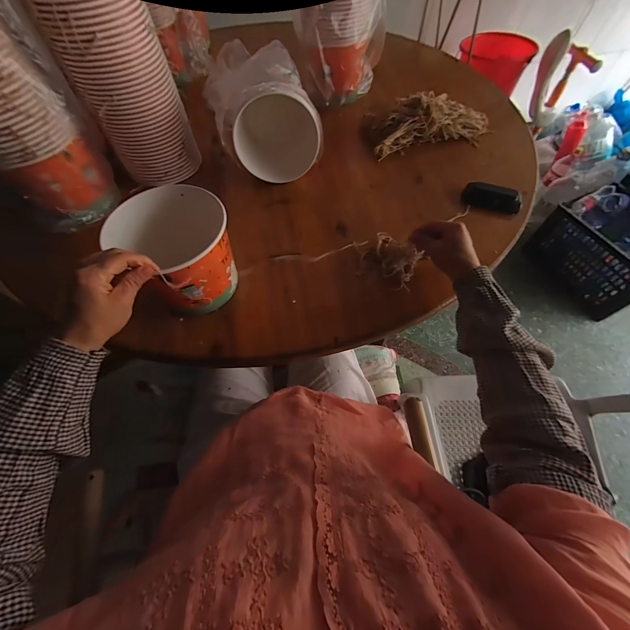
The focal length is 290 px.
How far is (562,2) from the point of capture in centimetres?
138.6

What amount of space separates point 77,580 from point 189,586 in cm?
28.0

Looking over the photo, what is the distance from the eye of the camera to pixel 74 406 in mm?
287

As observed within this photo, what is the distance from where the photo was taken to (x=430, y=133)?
660 millimetres

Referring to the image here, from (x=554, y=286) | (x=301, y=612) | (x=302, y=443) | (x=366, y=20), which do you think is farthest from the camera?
(x=554, y=286)

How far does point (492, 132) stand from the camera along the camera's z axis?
0.69 m

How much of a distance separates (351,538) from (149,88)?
0.72 meters

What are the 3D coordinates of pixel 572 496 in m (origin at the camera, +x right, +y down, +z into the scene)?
(0.218, 0.153, 0.242)

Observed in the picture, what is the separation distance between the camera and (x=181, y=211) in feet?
1.44

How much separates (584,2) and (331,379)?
7.016 feet

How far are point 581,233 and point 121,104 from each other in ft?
5.29

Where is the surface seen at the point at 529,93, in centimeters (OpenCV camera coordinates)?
(102.4, -106.0, 136.9)

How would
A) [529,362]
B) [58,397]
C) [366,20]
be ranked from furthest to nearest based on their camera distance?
[366,20] → [529,362] → [58,397]

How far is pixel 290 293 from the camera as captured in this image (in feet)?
1.61

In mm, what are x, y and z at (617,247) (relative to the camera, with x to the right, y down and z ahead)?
(1206, -267, 1138)

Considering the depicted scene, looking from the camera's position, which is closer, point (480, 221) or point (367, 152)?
point (480, 221)

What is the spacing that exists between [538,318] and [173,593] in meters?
1.57

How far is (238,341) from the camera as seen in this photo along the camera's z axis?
1.481 ft

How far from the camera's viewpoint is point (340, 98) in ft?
2.48

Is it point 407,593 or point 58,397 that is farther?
point 58,397

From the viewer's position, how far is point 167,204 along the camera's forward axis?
424 mm

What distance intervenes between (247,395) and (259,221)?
1.163ft

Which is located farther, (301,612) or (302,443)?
(302,443)
